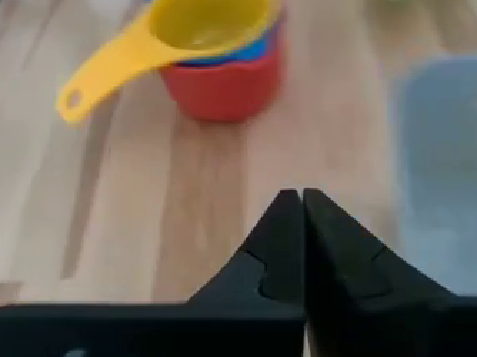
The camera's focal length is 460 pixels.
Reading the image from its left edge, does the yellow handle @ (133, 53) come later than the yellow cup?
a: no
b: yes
a: no

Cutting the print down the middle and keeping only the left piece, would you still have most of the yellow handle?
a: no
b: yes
b: yes

